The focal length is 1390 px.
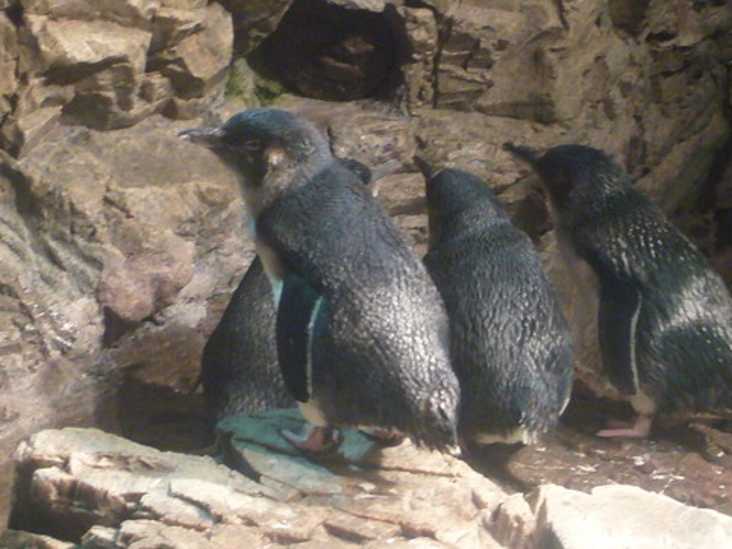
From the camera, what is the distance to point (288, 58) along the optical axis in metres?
5.34

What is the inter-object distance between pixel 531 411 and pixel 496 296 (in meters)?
0.37

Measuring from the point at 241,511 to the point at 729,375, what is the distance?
208cm

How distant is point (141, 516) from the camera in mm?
3140

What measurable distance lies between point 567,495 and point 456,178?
1.63 meters

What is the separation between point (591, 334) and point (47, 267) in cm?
257

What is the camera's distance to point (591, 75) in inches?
225

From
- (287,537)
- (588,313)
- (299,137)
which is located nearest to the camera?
(287,537)

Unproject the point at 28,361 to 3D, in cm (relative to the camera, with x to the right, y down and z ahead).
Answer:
(-100, 26, 422)

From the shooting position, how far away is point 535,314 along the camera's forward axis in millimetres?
4155

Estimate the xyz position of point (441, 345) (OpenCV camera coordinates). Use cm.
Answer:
(20, 18, 363)

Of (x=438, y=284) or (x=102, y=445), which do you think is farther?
(x=438, y=284)

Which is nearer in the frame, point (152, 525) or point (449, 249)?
point (152, 525)

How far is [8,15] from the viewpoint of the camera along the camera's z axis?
422 centimetres

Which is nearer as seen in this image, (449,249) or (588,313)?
(449,249)

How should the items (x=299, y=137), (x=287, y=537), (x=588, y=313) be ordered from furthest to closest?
1. (x=588, y=313)
2. (x=299, y=137)
3. (x=287, y=537)

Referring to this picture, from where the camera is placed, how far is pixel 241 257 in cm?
486

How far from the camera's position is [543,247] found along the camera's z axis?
18.7 feet

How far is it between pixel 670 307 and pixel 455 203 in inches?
31.8

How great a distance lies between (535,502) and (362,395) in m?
0.54

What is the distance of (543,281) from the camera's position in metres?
4.25

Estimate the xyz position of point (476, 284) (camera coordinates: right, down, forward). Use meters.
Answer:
(0.33, 0.03, 4.19)

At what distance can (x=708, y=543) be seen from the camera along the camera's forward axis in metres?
2.98
